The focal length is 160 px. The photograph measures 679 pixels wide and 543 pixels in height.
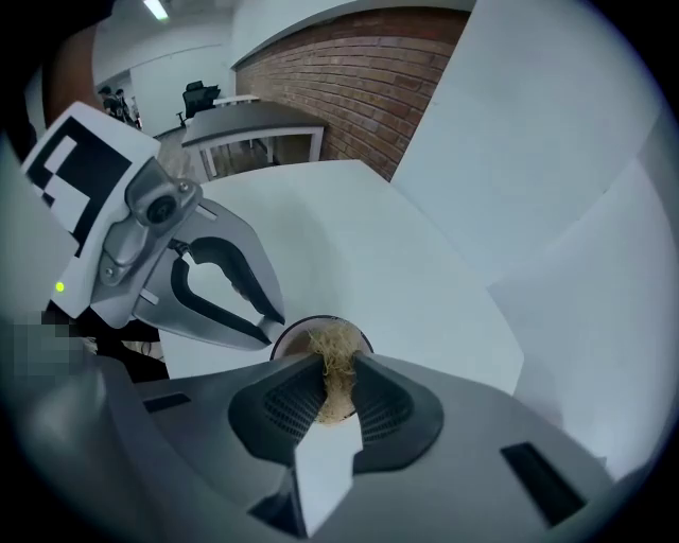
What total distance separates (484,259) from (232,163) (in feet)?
8.059

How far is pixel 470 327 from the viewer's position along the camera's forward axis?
26.5cm

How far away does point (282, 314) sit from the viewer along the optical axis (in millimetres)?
128

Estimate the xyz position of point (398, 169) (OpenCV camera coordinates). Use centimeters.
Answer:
(17.3, -30.7, 41.7)

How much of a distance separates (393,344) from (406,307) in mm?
69

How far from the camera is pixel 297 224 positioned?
295mm

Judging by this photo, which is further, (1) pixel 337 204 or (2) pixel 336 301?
(1) pixel 337 204

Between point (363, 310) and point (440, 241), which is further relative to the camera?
point (440, 241)

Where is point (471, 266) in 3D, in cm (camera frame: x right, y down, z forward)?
(33.6, -1.2, 34.4)

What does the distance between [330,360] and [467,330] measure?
1.017 ft

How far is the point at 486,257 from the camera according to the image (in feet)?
0.998

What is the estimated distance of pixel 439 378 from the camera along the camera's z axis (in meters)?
0.061

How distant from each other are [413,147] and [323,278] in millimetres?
425

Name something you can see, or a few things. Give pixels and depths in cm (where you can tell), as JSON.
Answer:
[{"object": "scrubber", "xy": [334, 355], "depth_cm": 10.2}, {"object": "brick wall", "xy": [350, 65]}]

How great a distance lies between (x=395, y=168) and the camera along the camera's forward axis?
0.609 metres

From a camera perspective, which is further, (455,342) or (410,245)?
(410,245)

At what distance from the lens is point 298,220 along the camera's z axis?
30.1 centimetres

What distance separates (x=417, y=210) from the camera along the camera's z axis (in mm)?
414
